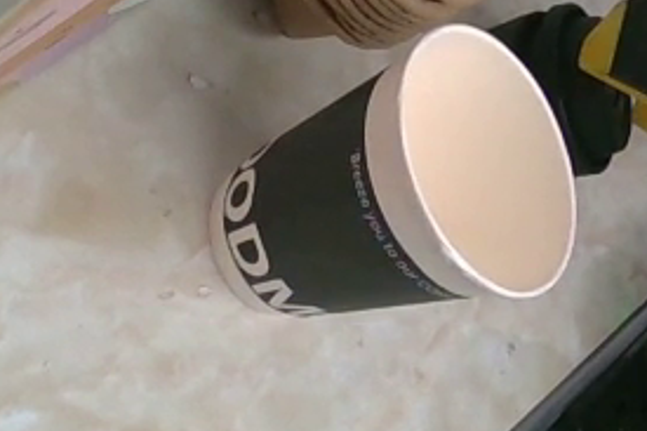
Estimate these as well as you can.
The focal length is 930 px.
- the cup at (408, 234) size along longest axis: 0.12 m
- the cup at (408, 234) width (real): 0.07 m
- measured depth of the cup at (408, 234): 0.27 m
